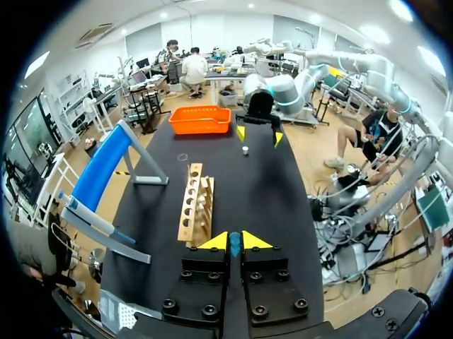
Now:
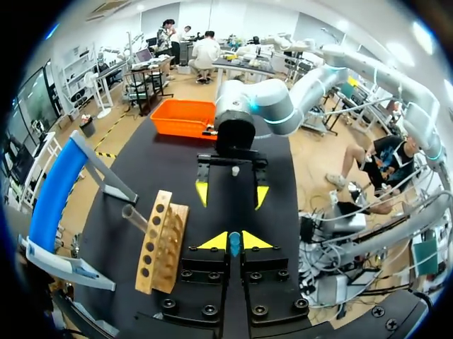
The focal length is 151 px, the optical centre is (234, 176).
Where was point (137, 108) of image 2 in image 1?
[139, 127]
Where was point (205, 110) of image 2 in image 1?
[212, 112]
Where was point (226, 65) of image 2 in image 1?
[217, 76]
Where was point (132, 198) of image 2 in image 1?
[163, 179]
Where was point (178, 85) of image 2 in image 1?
[173, 102]
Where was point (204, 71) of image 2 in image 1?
[196, 86]
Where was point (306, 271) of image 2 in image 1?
[323, 246]
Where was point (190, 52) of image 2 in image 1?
[179, 70]
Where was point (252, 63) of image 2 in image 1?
[239, 71]
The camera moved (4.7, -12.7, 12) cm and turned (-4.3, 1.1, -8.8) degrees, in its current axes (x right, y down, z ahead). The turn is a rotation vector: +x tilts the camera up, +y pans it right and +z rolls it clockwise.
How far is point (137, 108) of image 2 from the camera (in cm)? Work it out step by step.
Match in image 1: (139, 127)
Lens distortion: too large to triangulate
Depth ≈ 192.7 cm
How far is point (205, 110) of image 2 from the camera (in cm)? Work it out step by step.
Match in image 1: (212, 112)
Lens distortion: too large to triangulate
Depth ≈ 59.0 cm
